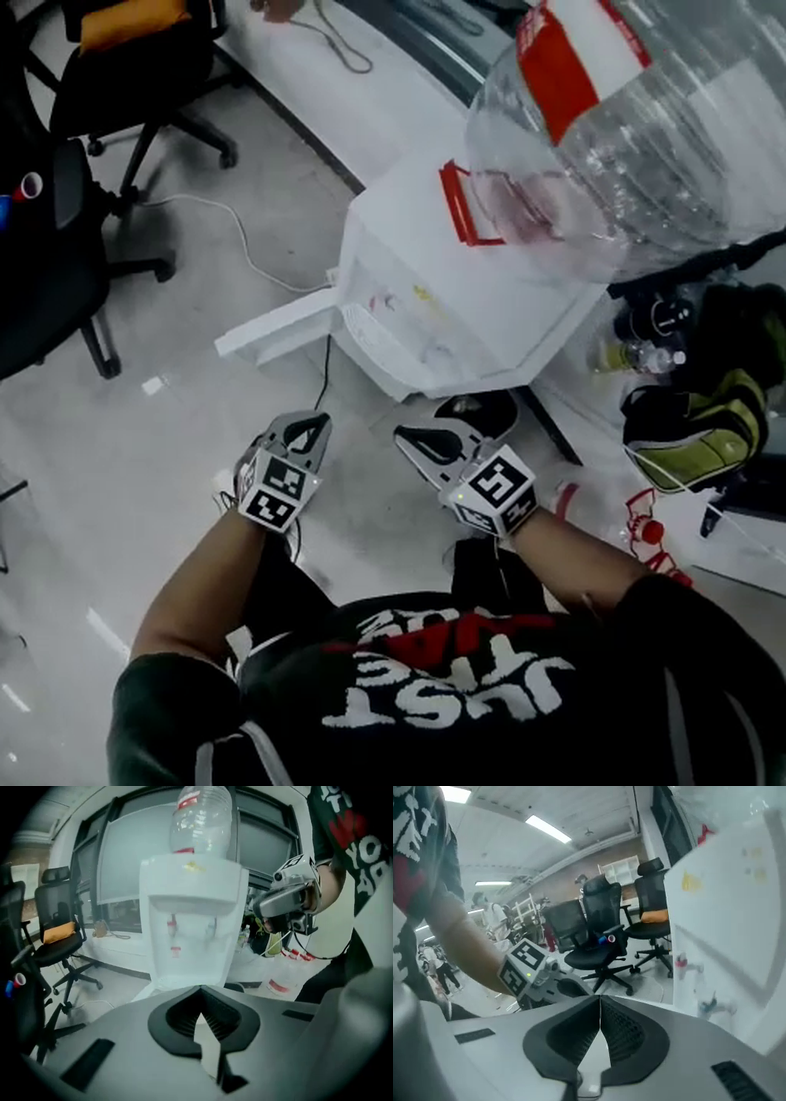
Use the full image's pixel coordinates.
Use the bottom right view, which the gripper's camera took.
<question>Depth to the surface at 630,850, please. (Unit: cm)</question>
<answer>261.4 cm or so.</answer>
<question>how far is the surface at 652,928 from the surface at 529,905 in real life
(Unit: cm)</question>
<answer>About 423.5 cm apart.</answer>
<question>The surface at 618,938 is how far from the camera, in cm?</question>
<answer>Close to 98.0 cm.</answer>
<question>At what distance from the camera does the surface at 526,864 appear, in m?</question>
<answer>Roughly 3.116 m from the viewpoint.</answer>
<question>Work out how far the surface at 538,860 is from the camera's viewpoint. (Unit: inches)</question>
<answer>122.4 in or so.</answer>
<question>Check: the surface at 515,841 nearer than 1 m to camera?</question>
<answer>No.</answer>
